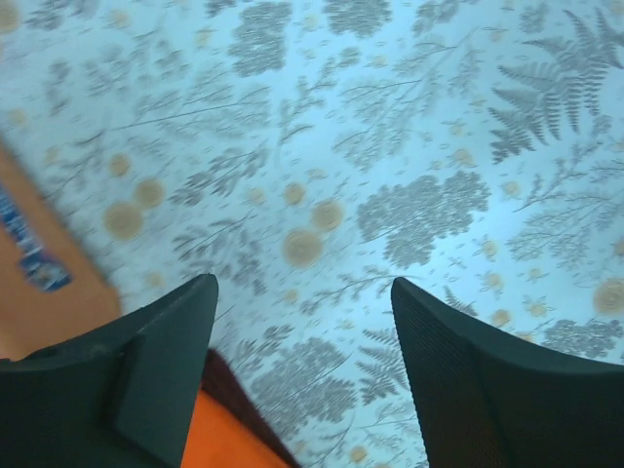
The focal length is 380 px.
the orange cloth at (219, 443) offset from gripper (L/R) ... 0.082m left
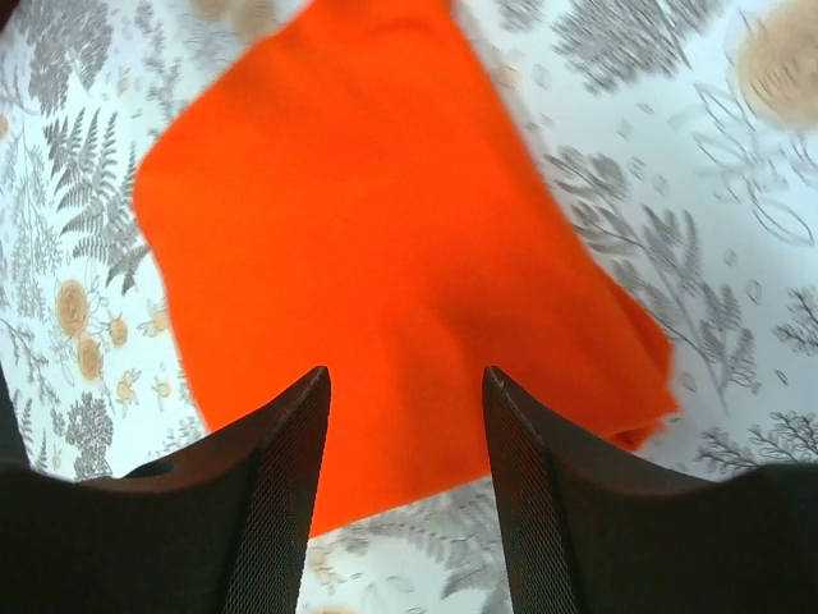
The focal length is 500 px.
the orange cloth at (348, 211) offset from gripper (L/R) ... 0.025m left
